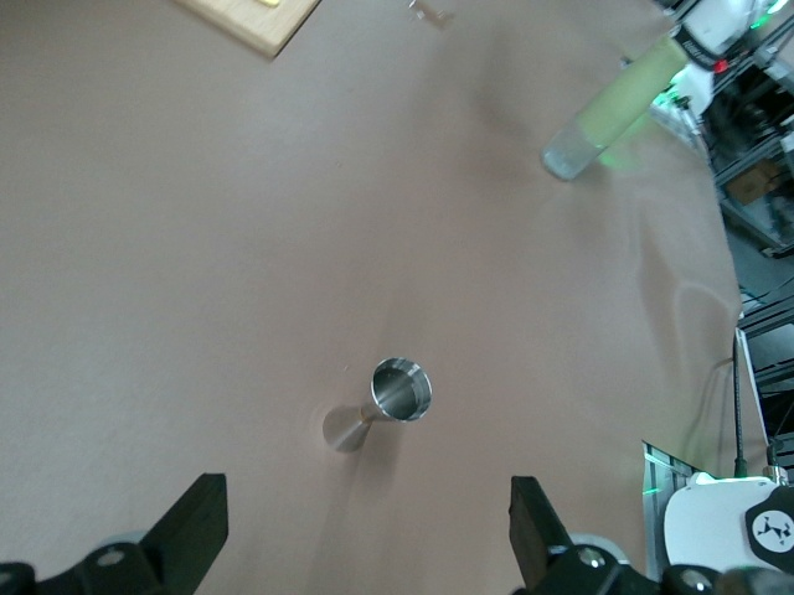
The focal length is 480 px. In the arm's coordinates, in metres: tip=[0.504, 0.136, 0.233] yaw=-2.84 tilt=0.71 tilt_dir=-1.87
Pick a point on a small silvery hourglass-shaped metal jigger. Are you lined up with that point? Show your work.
Small silvery hourglass-shaped metal jigger: at (400, 389)
Where the gripper would land if lowered vertically: (250, 523)
Gap right in the picture: about 0.088 m
Gap up in the picture: about 0.090 m
Picture right, in the arm's axes = (cos(yaw), sin(yaw)) = (cos(-2.84), sin(-2.84)) = (-0.955, -0.297)
Picture up, in the arm's axes = (-sin(yaw), cos(yaw)) = (0.297, -0.955)
Move = gap right * picture right + gap up * picture up = 0.088 * (-0.955, -0.297) + 0.090 * (0.297, -0.955) = (-0.057, -0.112) m
Target = tip + move = (0.504, 0.136) + (-0.057, -0.112) = (0.447, 0.024) m
Distance to move = sqrt((-0.057)^2 + (-0.112)^2) = 0.126 m
Lined up (within 0.02 m)? 0.126 >= 0.02, so no
